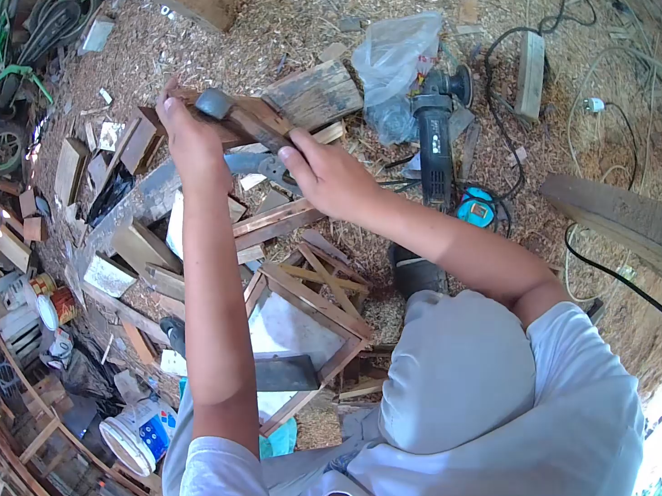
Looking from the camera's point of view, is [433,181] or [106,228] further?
[106,228]

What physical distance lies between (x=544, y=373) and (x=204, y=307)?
1.022ft

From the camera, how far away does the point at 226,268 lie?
10.97 inches

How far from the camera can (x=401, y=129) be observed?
1.614 feet

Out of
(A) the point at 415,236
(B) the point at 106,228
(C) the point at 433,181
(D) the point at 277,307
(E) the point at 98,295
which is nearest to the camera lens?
(A) the point at 415,236

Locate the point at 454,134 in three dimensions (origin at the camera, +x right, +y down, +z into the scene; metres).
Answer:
(0.250, -0.231, 0.491)

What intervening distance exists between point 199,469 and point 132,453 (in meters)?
1.00

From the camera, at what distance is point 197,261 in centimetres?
26.1

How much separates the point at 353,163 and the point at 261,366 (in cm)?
36.3

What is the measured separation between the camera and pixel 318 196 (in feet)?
1.04

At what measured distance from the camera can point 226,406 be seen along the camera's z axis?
0.881ft

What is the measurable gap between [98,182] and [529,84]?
1.14 meters

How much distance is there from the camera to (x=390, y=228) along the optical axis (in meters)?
0.32

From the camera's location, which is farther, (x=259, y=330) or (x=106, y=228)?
(x=106, y=228)

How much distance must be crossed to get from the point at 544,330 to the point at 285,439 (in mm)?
880

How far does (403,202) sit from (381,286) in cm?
35.7

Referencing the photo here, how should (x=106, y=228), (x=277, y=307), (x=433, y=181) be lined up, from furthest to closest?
(x=106, y=228) > (x=433, y=181) > (x=277, y=307)

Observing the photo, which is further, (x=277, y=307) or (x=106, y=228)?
(x=106, y=228)

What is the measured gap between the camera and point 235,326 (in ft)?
0.93

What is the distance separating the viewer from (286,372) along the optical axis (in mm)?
430

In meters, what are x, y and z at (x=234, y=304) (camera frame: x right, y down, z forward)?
(-0.105, 0.062, 0.284)

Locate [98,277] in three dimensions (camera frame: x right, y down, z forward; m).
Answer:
(-0.830, 0.101, 0.731)

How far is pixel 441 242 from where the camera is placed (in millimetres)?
300
